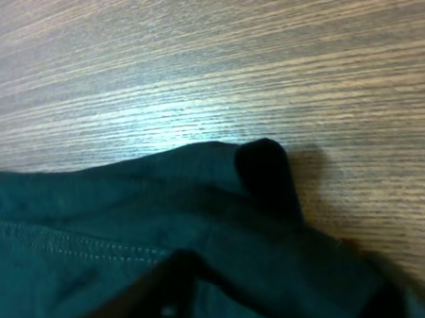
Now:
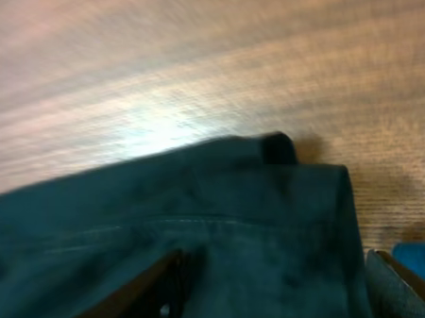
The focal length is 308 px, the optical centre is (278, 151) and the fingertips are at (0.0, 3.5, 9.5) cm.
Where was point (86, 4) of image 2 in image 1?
[88, 1]
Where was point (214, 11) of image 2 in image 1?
[229, 16]
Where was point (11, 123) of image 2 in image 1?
[1, 129]
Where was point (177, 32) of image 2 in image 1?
[183, 38]
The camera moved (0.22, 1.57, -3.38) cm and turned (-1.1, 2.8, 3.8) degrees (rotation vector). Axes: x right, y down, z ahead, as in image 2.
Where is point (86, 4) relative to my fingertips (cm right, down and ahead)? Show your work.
In image 1: (88, 1)
Lens distortion: small
With the camera's turn undone = (88, 1) rotated by (1.1, -2.8, -3.8) degrees = (54, 3)
Parallax in x = 54 - 86 = -32 px
Pixels from centre = 54 - 278 = -224 px
Depth = (focal length * move right - pixels from centre * move ahead) / parallax = (308 * 0.22 - (-224) * (-3.38)) / (-32) = (67.76 - 757.12) / (-32) = -689.36 / (-32) = 21.5 cm
Right of the camera ≈ -13.6 cm
Down from the camera ≈ -10.5 cm
From the fingertips = (right, down, depth) - fingertips = (-13.6, -10.5, 21.5) - (0.0, 3.5, 9.5) = (-13.6, -14.0, 12.0) cm
Is that point where the fingertips would close? no
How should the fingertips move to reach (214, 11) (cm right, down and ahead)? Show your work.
In image 1: (229, 16)
Lens distortion: small
With the camera's turn undone = (229, 16) rotated by (1.1, -2.8, -3.8) degrees = (204, 12)
Parallax in x = 204 - 214 = -10 px
Pixels from centre = 204 - 278 = -74 px
Depth = (focal length * move right - pixels from centre * move ahead) / parallax = (308 * 0.22 - (-74) * (-3.38)) / (-10) = (67.76 - 250.12) / (-10) = -182.36 / (-10) = 18.2 cm
Right of the camera = (x - centre x) * depth / focal length = (214 - 278) * 18.2 / 308 = -3.8 cm
Down from the camera = (y - centre y) * depth / focal length = (11 - 151) * 18.2 / 308 = -8.3 cm
From the fingertips = (right, down, depth) - fingertips = (-3.8, -8.3, 18.2) - (0.0, 3.5, 9.5) = (-3.8, -11.8, 8.7) cm
Is that point where the fingertips would close? no
